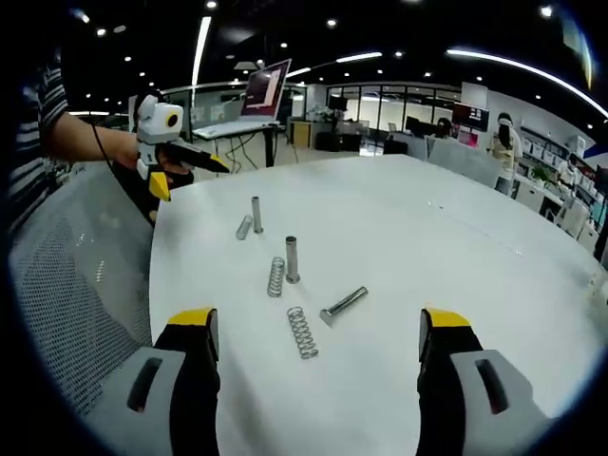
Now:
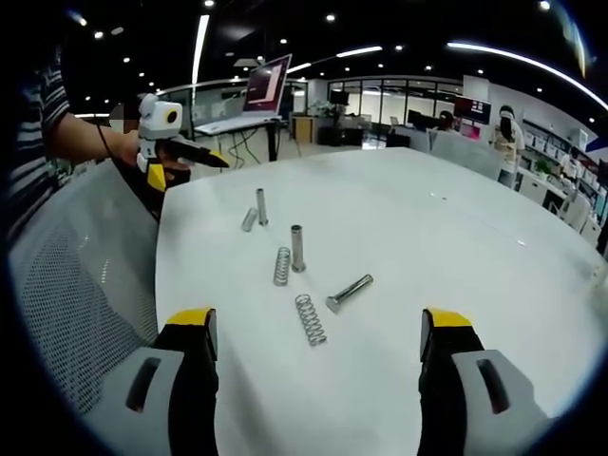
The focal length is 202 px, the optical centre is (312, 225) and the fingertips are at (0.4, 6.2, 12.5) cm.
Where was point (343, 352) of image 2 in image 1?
[336, 365]
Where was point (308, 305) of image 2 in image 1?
[300, 317]
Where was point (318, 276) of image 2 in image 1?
[312, 288]
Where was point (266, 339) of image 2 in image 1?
[259, 350]
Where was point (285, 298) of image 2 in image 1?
[278, 310]
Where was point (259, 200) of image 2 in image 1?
[255, 209]
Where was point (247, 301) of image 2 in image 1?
[241, 311]
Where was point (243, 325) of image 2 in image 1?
[237, 335]
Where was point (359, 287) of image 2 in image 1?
[354, 299]
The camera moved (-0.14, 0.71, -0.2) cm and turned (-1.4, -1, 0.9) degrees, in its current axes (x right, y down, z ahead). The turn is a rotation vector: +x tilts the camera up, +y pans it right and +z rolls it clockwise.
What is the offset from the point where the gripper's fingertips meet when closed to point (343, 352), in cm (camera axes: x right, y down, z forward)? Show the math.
Match in image 1: (336, 365)
Lens distortion: too large to triangulate
Depth by eye ≈ 14.4 cm
Right of the camera ≈ 2.6 cm
Down from the camera ≈ 10.8 cm
From the fingertips = (right, down, depth) - fingertips = (2.6, 10.8, 14.4) - (0.4, 6.2, 12.5) = (2.2, 4.6, 1.9) cm
Between the fingers? no
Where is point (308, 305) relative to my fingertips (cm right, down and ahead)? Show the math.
Match in image 1: (300, 317)
Lens distortion: small
Without the rotation = (300, 317) rotated by (1.4, 1, -0.9) degrees = (305, 311)
Shift in y = 311 - 305 = 6 px, too small to triangulate
Depth by eye ≈ 19.0 cm
Right of the camera ≈ -0.4 cm
Down from the camera ≈ 8.0 cm
From the fingertips = (right, down, depth) - fingertips = (-0.4, 8.0, 19.0) - (0.4, 6.2, 12.5) = (-0.8, 1.8, 6.5) cm
Between the fingers? no
